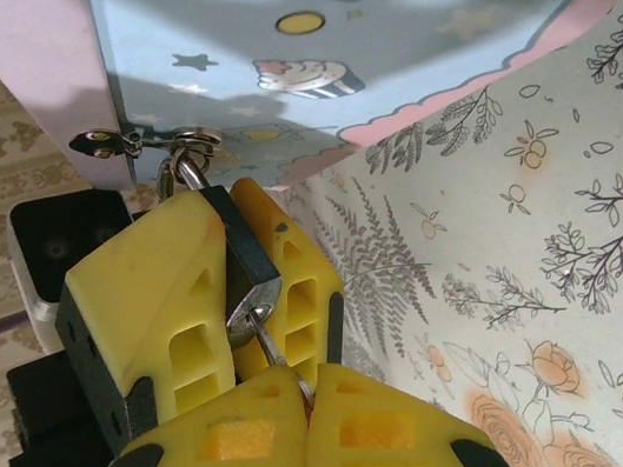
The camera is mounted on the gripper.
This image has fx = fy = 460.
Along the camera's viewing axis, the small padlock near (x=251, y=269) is 9 cm out.
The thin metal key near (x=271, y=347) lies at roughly 10 cm from the camera.
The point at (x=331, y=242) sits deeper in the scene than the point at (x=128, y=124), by 19 cm.
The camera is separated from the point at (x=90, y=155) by 11 cm.
